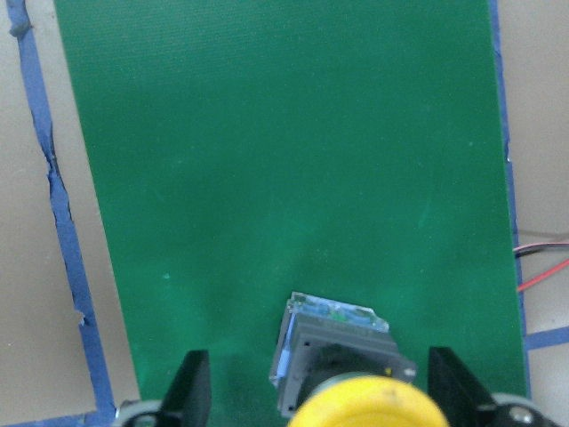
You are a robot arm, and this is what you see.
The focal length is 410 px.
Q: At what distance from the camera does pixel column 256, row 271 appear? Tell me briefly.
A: Maybe 15.4 centimeters.
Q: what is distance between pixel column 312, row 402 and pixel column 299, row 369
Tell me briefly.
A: Approximately 2.5 centimeters.
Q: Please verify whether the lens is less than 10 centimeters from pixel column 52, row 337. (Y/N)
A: N
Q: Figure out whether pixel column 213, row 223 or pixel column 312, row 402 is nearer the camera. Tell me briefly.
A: That would be pixel column 312, row 402.
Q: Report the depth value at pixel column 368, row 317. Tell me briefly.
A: Around 15.6 centimeters.
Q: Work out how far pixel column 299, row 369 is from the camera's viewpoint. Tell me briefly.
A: Around 14.0 centimeters.
